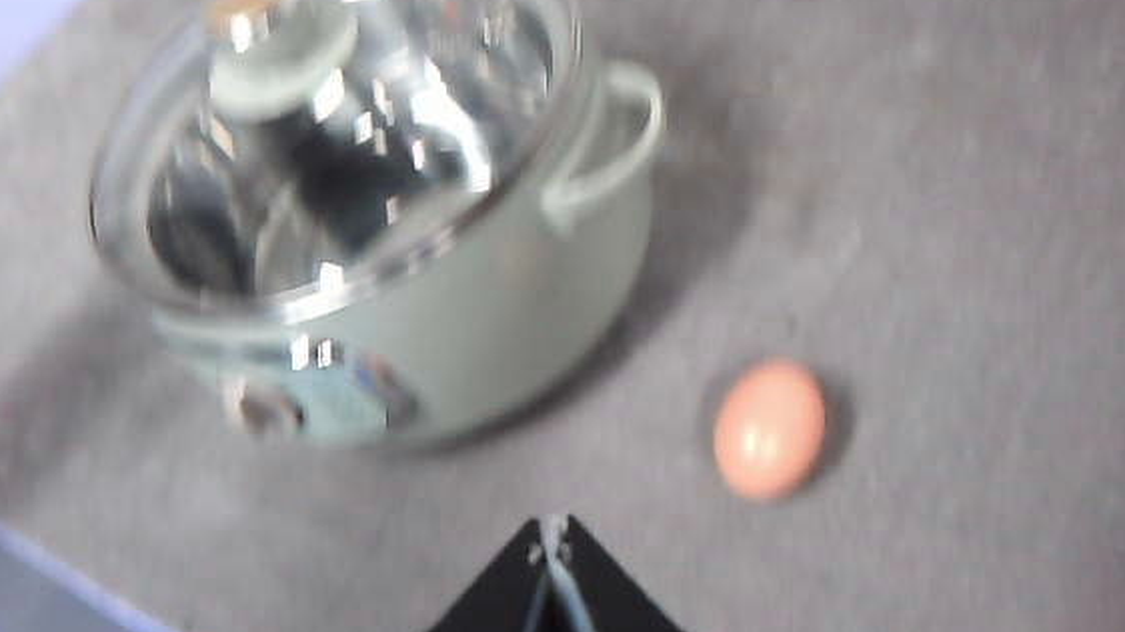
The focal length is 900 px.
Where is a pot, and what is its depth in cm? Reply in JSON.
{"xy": [373, 181], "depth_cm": 52.9}
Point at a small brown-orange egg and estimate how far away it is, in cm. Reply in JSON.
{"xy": [769, 429], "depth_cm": 36.7}
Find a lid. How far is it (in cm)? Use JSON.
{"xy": [303, 165], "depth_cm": 51.6}
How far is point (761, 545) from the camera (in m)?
0.382
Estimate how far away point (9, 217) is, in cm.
70.4
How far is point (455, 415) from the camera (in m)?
0.411
